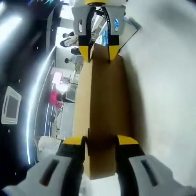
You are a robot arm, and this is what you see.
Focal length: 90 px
Check whether the distance from the camera to the shoe box located at [102, 114] exceeds 6 cm. Yes or no? Yes
Straight-line distance, the shoe box located at [102, 114] to pixel [40, 68] (cm)? Roughly is fine. Just the number. 462
Estimate the distance between the camera and pixel [40, 68]. (in cm) Roughly is fine. Just the number. 344
From where this photo was taken, how far away is pixel [105, 154] (cm)? Roughly is fine. Just the number. 11
Compared with pixel [56, 63], is pixel [65, 51] farther from the camera? Yes or no? No
distance from camera to pixel [153, 114] (cm)? Roughly is fine. Just the number. 13
Pixel [123, 150]: less than 20 cm from camera? Yes or no? Yes
